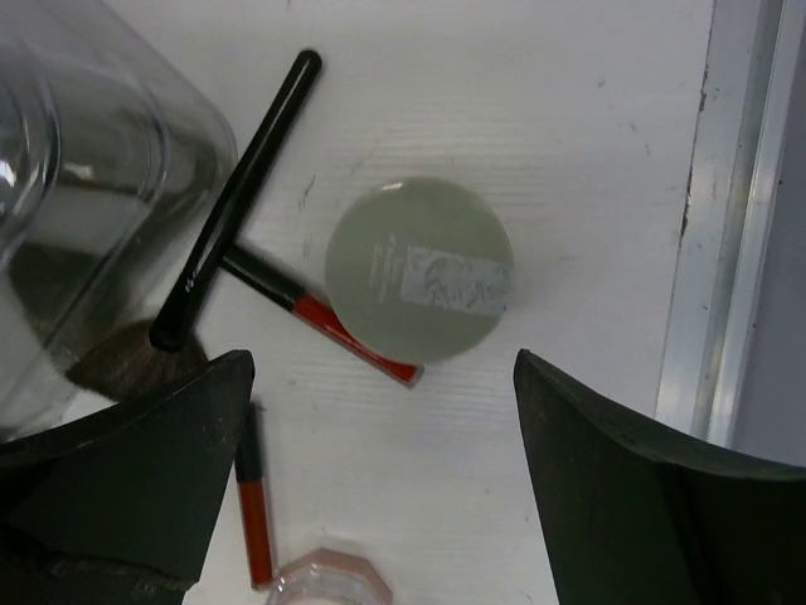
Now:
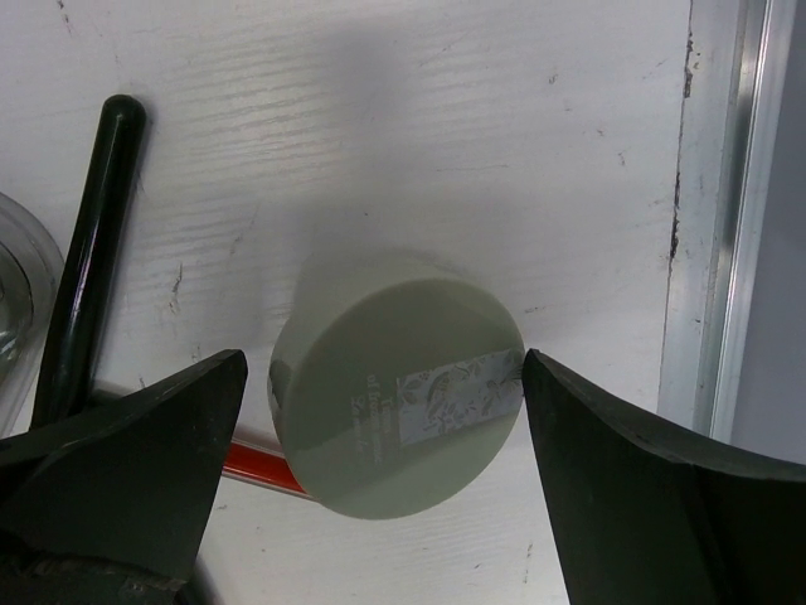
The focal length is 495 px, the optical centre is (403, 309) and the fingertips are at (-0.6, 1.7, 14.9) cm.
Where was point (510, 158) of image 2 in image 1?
[563, 136]
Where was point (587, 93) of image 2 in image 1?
[625, 98]
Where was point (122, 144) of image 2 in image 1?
[303, 81]
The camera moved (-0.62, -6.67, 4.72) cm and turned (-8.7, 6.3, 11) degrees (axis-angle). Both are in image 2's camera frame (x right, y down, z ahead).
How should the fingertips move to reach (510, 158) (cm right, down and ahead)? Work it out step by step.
In image 1: (563, 136)
Lens distortion: small
Corrected for the turn = (563, 136) rotated by (8.7, -6.3, -11) degrees = (470, 28)
Parallax in y = 28 - 158 = -130 px
Pixels from centre = 28 - 309 = -281 px
Depth = (focal length · move down - pixels from centre · move ahead) / parallax = (495 · (-6.67) - (-281) · 4.72) / (-130) = (-3301.65 - (-1326.32)) / (-130) = -1975.33 / (-130) = 15.2 cm
Right of the camera = (x - centre x) · depth / focal length = (510 - 403) · 15.2 / 495 = 3.3 cm
Down from the camera = (y - centre y) · depth / focal length = (158 - 309) · 15.2 / 495 = -4.6 cm
From the fingertips = (right, down, depth) - fingertips = (3.3, -4.6, 15.2) - (-0.6, 1.7, 14.9) = (3.9, -6.3, 0.3) cm
Between the fingers? no
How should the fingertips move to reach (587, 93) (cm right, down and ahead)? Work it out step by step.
In image 1: (625, 98)
Lens distortion: small
Corrected for the turn = (625, 98) rotated by (8.7, -6.3, -11) degrees = (526, -23)
Parallax in y = -23 - 93 = -116 px
Pixels from centre = -23 - 309 = -332 px
Depth = (focal length · move down - pixels from centre · move ahead) / parallax = (495 · (-6.67) - (-332) · 4.72) / (-116) = (-3301.65 - (-1567.04)) / (-116) = -1734.61 / (-116) = 15.0 cm
Right of the camera = (x - centre x) · depth / focal length = (587 - 403) · 15.0 / 495 = 5.6 cm
Down from the camera = (y - centre y) · depth / focal length = (93 - 309) · 15.0 / 495 = -6.5 cm
From the fingertips = (right, down, depth) - fingertips = (5.6, -6.5, 15.0) - (-0.6, 1.7, 14.9) = (6.2, -8.2, 0.1) cm
Between the fingers? no
